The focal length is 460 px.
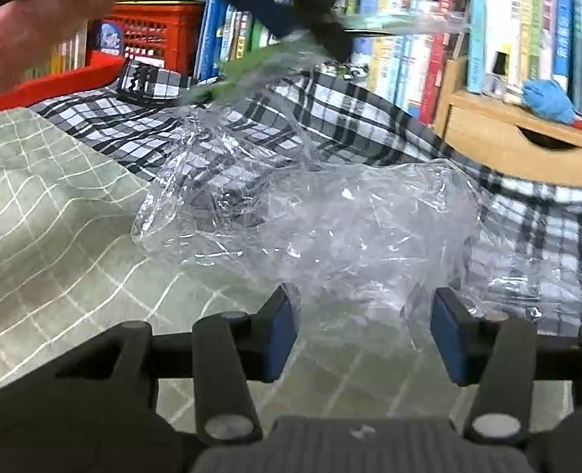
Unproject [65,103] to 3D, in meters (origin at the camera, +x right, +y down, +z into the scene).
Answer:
(-0.286, -0.154, 0.504)

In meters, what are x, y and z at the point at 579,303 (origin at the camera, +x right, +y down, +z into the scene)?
(0.211, 0.056, 0.289)

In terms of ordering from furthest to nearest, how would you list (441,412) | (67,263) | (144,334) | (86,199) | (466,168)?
(466,168) > (86,199) > (67,263) > (441,412) > (144,334)

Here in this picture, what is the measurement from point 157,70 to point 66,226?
1.143 feet

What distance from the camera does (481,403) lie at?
0.062m

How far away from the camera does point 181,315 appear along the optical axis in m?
0.266

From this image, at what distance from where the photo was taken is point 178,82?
0.595 meters

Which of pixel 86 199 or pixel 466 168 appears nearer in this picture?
pixel 86 199

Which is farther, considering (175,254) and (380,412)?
(175,254)

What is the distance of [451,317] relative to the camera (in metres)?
0.103

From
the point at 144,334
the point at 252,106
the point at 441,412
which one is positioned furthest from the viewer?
the point at 252,106

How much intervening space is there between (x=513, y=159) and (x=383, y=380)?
32.4cm

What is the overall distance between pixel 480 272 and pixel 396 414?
0.154 m

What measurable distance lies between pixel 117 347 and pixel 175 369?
0.043 feet

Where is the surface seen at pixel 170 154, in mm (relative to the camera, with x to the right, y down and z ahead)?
(-126, -81, 455)

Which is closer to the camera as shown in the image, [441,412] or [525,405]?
[525,405]

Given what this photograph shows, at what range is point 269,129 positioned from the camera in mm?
550

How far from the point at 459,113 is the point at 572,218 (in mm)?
172

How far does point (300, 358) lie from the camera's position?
0.248m

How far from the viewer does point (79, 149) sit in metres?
0.434

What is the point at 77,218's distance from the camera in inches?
12.63

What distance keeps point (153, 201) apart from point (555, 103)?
1.354 ft

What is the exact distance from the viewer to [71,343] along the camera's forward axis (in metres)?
0.240
